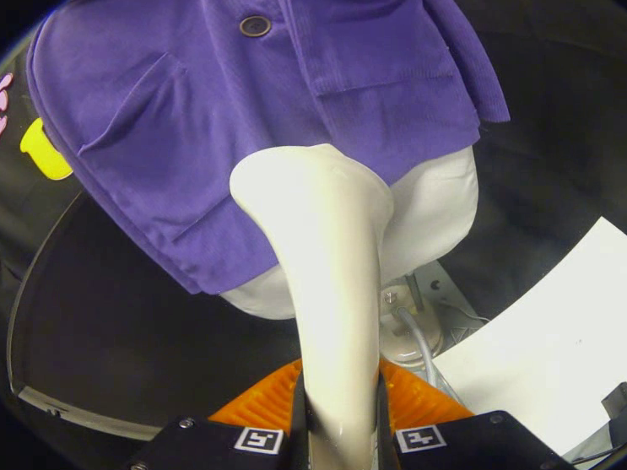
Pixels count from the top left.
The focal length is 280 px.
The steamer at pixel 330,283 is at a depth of 0.107 m.
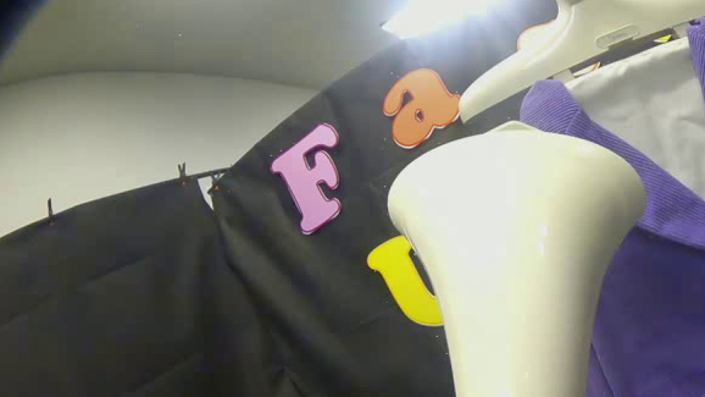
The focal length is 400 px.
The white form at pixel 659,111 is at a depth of 0.273 m.
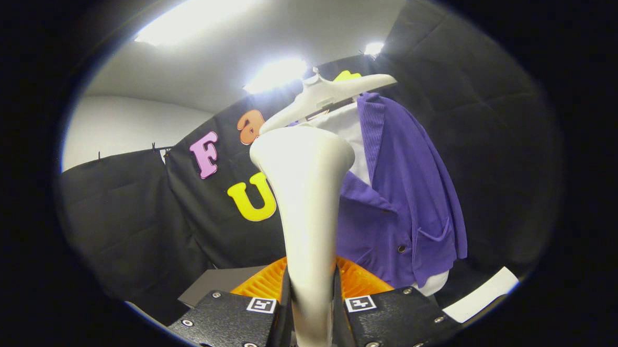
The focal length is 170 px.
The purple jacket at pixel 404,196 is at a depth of 0.286 m.
